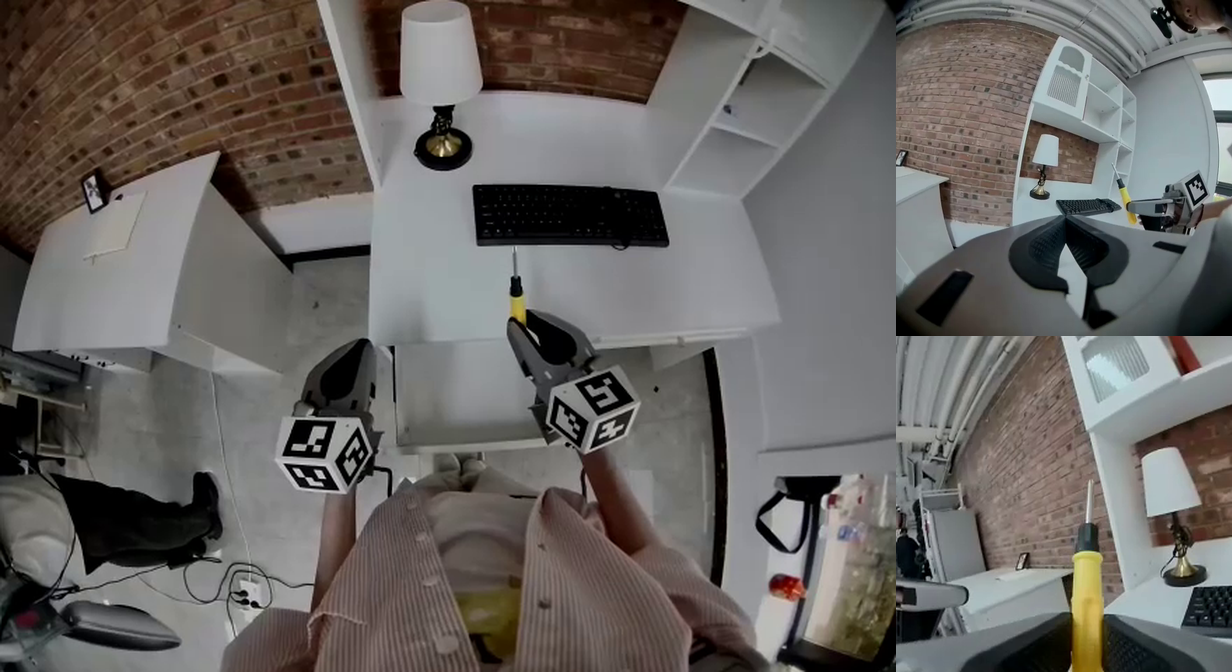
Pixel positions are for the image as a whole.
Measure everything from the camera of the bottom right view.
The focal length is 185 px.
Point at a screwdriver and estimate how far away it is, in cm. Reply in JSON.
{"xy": [1087, 619], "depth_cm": 10.4}
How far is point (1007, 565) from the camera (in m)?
1.790
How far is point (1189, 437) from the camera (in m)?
0.619
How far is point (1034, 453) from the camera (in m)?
1.232
